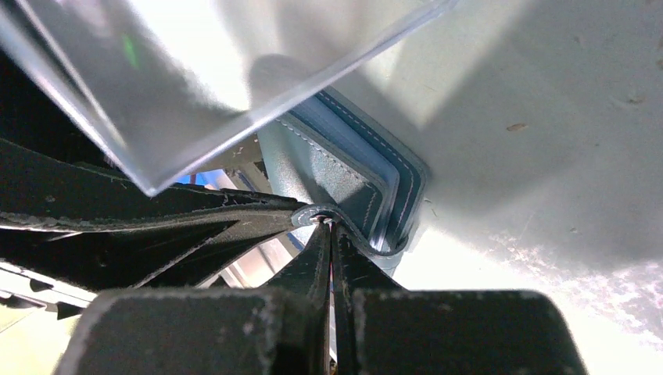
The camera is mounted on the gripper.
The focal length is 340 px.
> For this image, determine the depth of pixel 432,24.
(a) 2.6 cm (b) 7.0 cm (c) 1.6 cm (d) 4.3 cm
(b) 7.0 cm
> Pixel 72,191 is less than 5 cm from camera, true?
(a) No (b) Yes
(a) No
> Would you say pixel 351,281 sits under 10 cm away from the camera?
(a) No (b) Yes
(b) Yes
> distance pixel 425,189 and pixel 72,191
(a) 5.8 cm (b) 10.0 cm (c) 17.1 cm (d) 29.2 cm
(b) 10.0 cm
